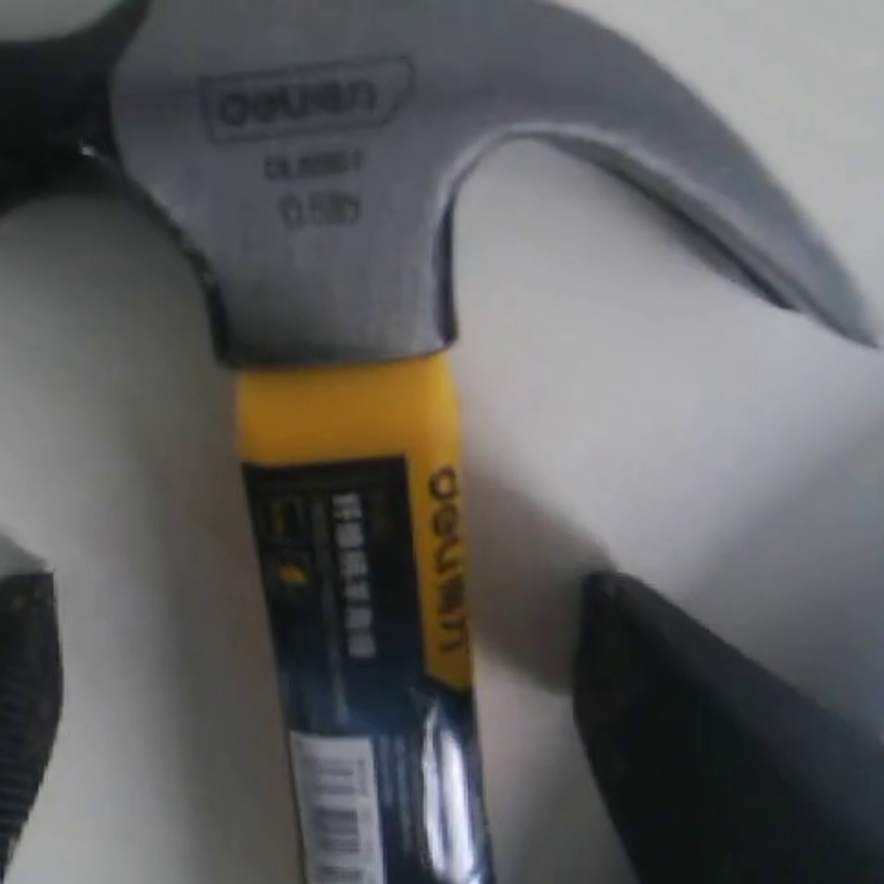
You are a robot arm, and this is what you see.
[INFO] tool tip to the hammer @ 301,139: 0.067 m
